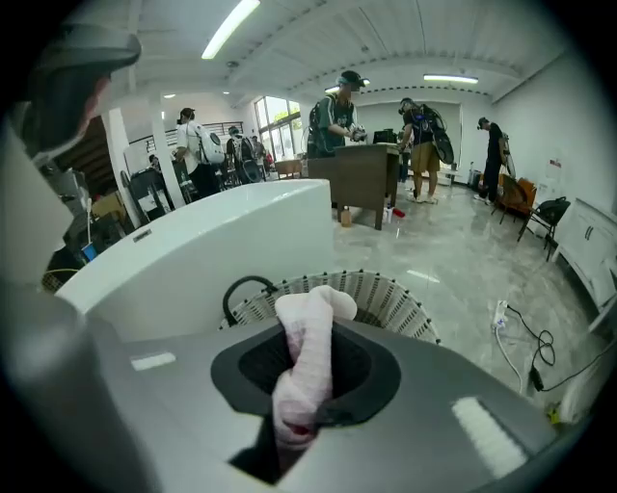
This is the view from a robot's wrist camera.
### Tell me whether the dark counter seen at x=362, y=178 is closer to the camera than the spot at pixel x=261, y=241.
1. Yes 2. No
2. No

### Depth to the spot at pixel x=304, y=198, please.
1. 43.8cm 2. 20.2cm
1. 43.8cm

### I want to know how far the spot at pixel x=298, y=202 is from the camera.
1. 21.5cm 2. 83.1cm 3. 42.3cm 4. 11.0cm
3. 42.3cm

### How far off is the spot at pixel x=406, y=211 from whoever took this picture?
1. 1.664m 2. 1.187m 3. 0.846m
1. 1.664m

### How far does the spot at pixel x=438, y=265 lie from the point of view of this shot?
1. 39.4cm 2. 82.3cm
2. 82.3cm

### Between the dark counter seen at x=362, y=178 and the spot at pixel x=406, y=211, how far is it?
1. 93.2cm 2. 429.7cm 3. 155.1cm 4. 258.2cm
1. 93.2cm

